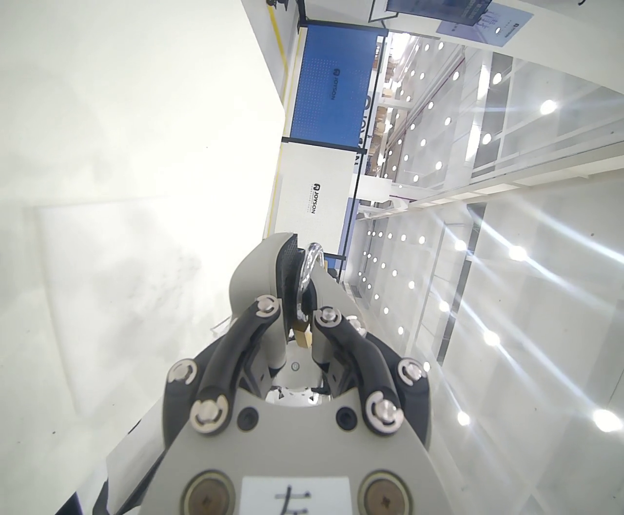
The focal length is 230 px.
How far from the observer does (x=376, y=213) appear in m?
11.052

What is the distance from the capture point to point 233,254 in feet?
1.679

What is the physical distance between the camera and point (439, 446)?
278.07 inches

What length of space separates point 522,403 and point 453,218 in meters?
5.595

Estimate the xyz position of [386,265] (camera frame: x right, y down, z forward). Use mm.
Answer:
(3966, 333, 11027)

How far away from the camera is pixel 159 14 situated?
18.5 centimetres

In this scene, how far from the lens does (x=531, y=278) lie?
18.020ft

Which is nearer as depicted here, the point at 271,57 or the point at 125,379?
the point at 125,379

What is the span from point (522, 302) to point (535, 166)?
3360 millimetres

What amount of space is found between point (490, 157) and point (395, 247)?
16.534ft

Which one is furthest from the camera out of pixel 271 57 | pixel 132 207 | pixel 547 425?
pixel 547 425

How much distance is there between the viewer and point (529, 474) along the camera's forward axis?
175.84 inches

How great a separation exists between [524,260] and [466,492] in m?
6.625

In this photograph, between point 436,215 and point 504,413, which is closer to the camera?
point 504,413

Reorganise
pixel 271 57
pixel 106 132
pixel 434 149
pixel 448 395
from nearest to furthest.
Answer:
1. pixel 106 132
2. pixel 271 57
3. pixel 448 395
4. pixel 434 149

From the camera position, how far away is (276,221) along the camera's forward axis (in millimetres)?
3203

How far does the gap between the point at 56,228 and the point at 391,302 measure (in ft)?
37.149

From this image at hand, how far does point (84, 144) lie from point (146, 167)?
64 mm

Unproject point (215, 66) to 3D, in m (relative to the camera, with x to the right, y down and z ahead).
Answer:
(-0.114, -0.248, 0.288)

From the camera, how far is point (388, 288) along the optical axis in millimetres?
10788

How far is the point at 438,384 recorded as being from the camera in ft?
25.099

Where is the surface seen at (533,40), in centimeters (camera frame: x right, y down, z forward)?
(241.2, -227.8, 207.1)

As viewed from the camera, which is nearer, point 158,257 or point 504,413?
point 158,257
